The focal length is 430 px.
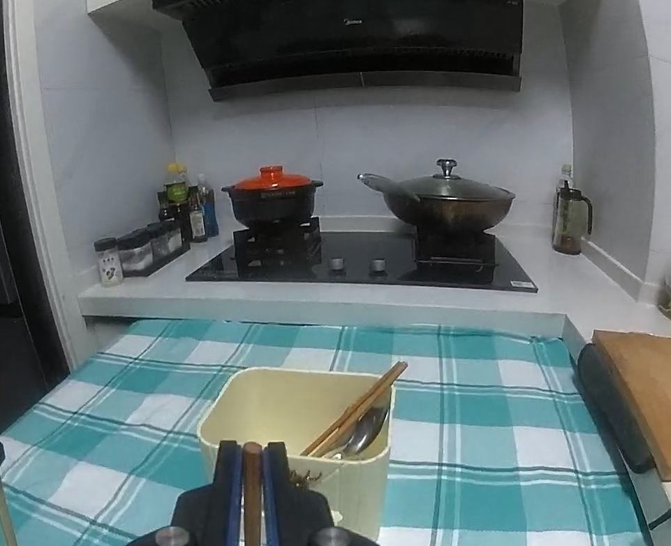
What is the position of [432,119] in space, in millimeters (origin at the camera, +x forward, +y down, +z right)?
(1188, -453, 297)

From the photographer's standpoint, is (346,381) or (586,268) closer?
(346,381)

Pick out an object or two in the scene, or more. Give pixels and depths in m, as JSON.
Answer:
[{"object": "spoon", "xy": [365, 426], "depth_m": 0.381}]

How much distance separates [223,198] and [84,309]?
2.040 feet

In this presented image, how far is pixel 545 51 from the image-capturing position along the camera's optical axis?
105.8 centimetres

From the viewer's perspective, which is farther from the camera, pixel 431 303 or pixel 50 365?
pixel 50 365

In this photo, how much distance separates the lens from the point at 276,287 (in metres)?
0.848

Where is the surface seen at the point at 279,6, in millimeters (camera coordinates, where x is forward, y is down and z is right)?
(945, -689, -104)

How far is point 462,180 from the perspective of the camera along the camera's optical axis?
38.02 inches

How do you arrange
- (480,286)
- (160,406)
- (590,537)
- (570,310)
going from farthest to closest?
(480,286)
(570,310)
(160,406)
(590,537)

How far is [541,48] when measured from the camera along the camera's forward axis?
3.471 feet

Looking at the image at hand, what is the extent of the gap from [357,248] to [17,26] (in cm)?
97.5

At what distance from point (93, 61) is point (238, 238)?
24.46 inches

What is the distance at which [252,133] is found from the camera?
4.194 ft

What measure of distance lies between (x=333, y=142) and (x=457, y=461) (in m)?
1.017

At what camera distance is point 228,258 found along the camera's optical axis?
104.8 centimetres

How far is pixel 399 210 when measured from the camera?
0.961 metres

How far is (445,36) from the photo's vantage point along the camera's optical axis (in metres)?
0.968
